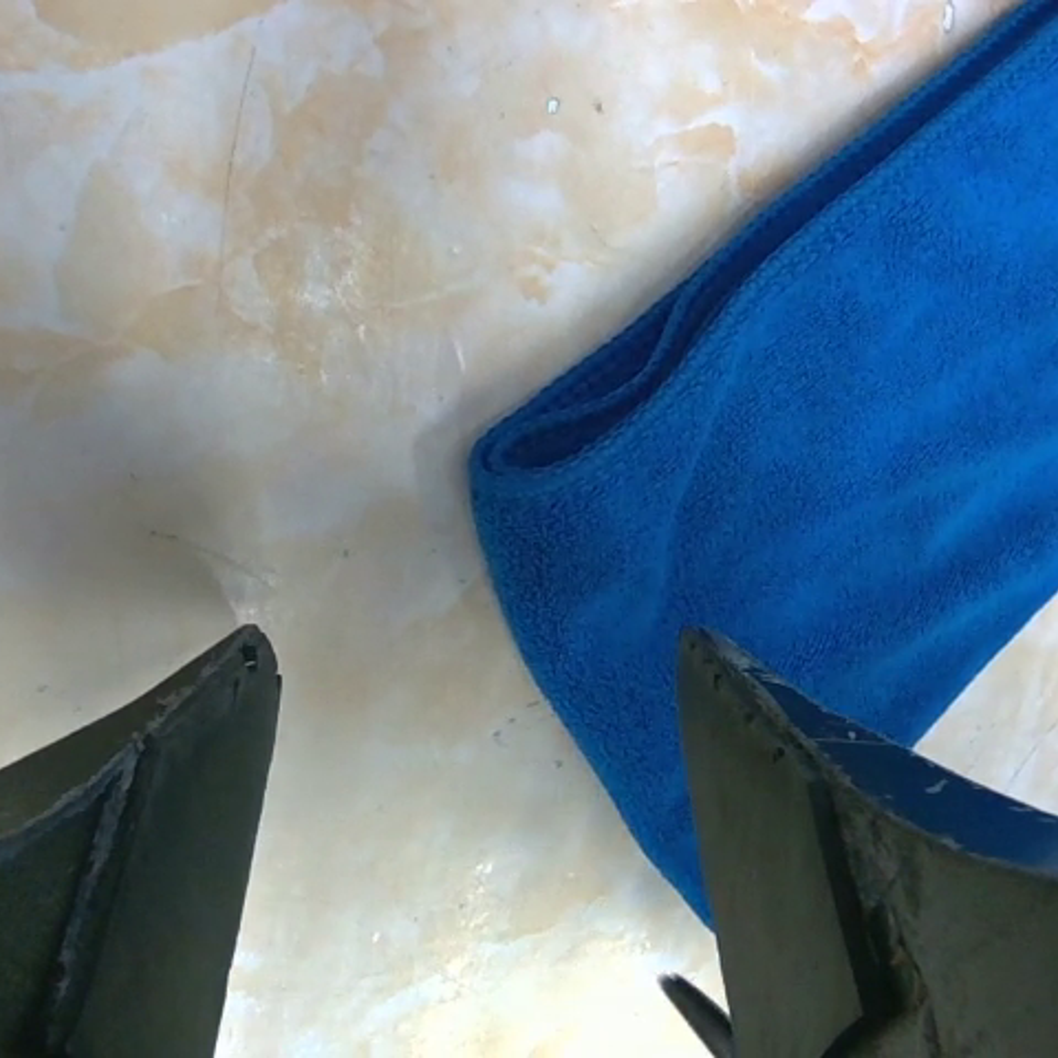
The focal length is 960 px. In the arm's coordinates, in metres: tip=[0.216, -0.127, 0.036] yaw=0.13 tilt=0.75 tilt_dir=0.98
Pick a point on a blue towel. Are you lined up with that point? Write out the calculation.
Blue towel: at (825, 472)
Where the gripper would land if lowered vertically: (394, 593)
Offset right in the image ≈ 0.104 m
Offset up in the image ≈ 0.010 m
Image right, in the arm's axes = (cos(yaw), sin(yaw)) = (cos(0.13), sin(0.13)) = (0.992, 0.130)
Image up, in the arm's axes = (-sin(yaw), cos(yaw)) = (-0.130, 0.992)
Move = offset right · image right + offset up · image up = 0.104 · (0.992, 0.130) + 0.010 · (-0.130, 0.992) = (0.102, 0.023) m
New position = tip + move = (0.216, -0.127) + (0.102, 0.023) = (0.318, -0.104) m
Distance to move = √(0.102² + 0.023²) = 0.105 m
Lined up (within 0.02 m)? 0.105 ≥ 0.02, so no
